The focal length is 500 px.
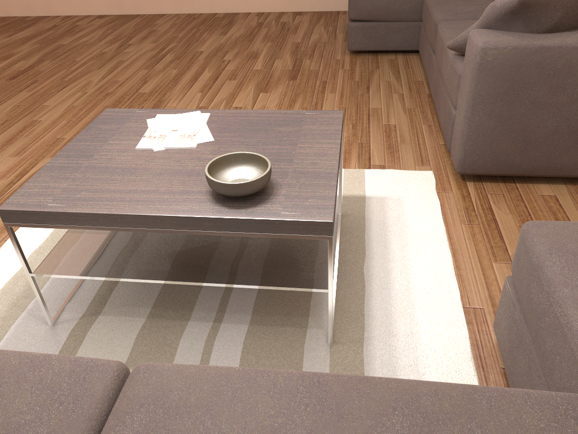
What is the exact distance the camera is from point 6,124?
3678 mm

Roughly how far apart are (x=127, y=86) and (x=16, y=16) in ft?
12.3

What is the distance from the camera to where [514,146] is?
2.55 metres

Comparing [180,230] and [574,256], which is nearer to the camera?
[574,256]

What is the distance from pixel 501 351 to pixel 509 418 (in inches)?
31.2

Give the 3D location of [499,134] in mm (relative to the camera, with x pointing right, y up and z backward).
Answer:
(1061, 416, -2520)

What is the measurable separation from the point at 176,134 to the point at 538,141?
1.77 metres

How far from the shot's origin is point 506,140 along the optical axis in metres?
2.54

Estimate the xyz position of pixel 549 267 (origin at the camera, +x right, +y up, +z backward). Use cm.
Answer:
(70, -14, -134)

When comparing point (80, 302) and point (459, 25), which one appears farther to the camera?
point (459, 25)

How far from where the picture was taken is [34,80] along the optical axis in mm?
4486

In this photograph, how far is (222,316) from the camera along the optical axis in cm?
197

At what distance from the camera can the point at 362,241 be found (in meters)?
2.32

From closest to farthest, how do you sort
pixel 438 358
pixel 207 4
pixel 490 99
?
pixel 438 358 < pixel 490 99 < pixel 207 4

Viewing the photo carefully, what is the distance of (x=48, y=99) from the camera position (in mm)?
4066

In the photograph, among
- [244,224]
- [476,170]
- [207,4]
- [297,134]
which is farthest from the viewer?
[207,4]

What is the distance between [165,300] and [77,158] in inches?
25.9

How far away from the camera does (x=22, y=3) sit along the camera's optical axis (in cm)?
663

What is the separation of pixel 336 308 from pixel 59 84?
358 cm

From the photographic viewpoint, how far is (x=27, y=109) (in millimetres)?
3903

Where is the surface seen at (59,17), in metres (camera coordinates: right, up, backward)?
(-3.02, 2.62, -6.58)

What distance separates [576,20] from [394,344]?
1.76 meters
